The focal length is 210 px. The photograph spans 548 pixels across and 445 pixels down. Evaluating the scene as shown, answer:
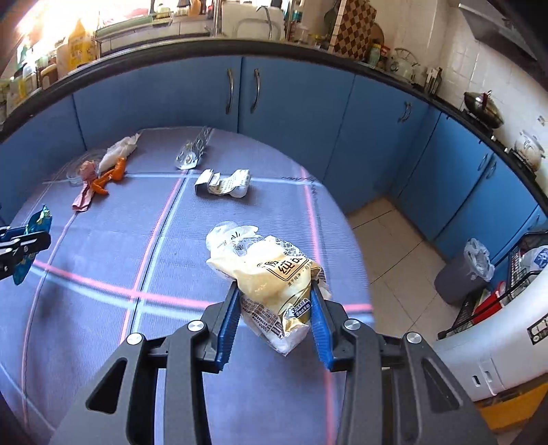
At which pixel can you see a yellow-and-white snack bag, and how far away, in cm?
(271,274), 11.1 cm

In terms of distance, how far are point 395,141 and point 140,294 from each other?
1129 mm

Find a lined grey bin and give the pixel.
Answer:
(462, 274)

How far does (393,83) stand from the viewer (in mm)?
561

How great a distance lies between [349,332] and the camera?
0.235ft

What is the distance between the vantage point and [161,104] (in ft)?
1.100

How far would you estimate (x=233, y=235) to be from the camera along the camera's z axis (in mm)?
145

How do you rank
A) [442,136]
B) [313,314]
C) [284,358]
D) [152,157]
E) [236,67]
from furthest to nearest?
[442,136] > [236,67] > [152,157] > [284,358] > [313,314]

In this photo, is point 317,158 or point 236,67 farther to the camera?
point 317,158

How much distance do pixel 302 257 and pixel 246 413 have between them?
11.6 centimetres

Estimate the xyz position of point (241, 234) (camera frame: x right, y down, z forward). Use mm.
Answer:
(-23, 1, 148)

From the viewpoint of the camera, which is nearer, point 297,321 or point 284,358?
point 297,321

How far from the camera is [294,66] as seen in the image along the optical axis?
0.404 meters

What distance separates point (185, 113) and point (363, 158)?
0.762 m

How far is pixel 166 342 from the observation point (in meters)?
0.070

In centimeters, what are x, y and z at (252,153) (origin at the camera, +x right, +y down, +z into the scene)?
(-3.2, -11.9, 30.2)

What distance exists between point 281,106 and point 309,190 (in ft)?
1.195

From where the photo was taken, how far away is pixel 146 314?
0.139 m

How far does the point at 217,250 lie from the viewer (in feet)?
0.435
